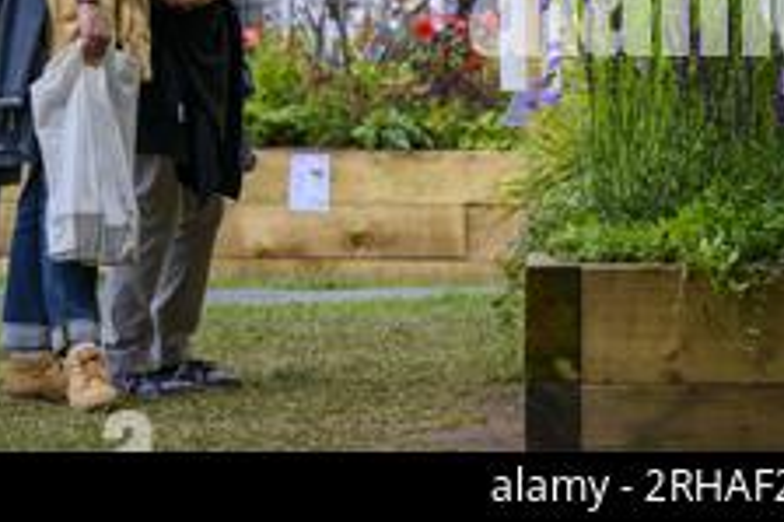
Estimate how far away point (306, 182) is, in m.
22.615
